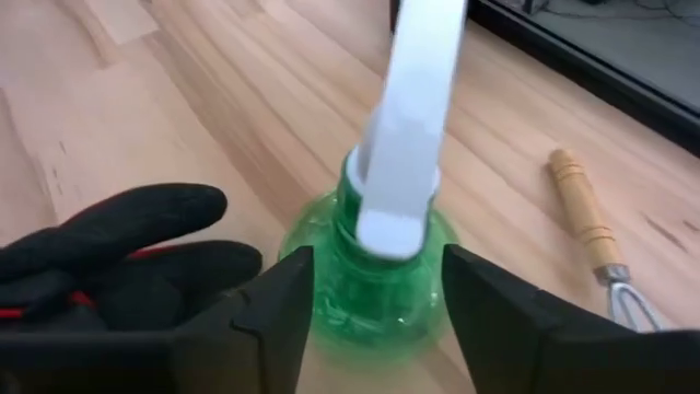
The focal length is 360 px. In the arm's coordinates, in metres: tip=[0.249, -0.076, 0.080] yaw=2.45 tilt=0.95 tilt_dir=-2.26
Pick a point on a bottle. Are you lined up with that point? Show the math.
Bottle: at (377, 233)
Where the gripper would land if lowered straight down: (381, 260)
Offset right in the picture ~ -0.005 m
Offset up in the picture ~ -0.010 m (measured in the arm's xy plane; from this camera angle, the point appears above the landing spot)
Picture right, in the arm's axes = (cos(yaw), sin(yaw)) = (cos(2.45), sin(2.45)) = (-0.770, 0.638)
Picture up, in the arm's axes = (-sin(yaw), cos(yaw)) = (-0.638, -0.770)
Move = offset right * picture right + offset up * picture up = -0.005 * (-0.770, 0.638) + (-0.010) * (-0.638, -0.770) = (0.010, 0.005) m
New position = tip + move = (0.249, -0.076) + (0.010, 0.005) = (0.259, -0.071) m
Distance to move = sqrt(0.010**2 + 0.005**2) = 0.011 m
Lined up (within 0.02 m)? 0.011 < 0.02, so yes
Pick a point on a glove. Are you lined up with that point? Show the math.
Glove: at (85, 282)
Where the gripper would land if lowered straight down: (381, 260)
Offset right in the picture ~ -0.132 m
Offset up in the picture ~ 0.013 m (measured in the arm's xy plane; from this camera angle, the point appears below the landing spot)
Picture right, in the arm's axes = (cos(yaw), sin(yaw)) = (cos(2.45), sin(2.45)) = (-0.770, 0.638)
Picture up, in the arm's axes = (-sin(yaw), cos(yaw)) = (-0.638, -0.770)
Move = offset right * picture right + offset up * picture up = -0.132 * (-0.770, 0.638) + 0.013 * (-0.638, -0.770) = (0.093, -0.094) m
New position = tip + move = (0.249, -0.076) + (0.093, -0.094) = (0.342, -0.170) m
Distance to move = sqrt(0.093**2 + (-0.094)**2) = 0.132 m
Lined up (within 0.02 m)? 0.132 >= 0.02, so no
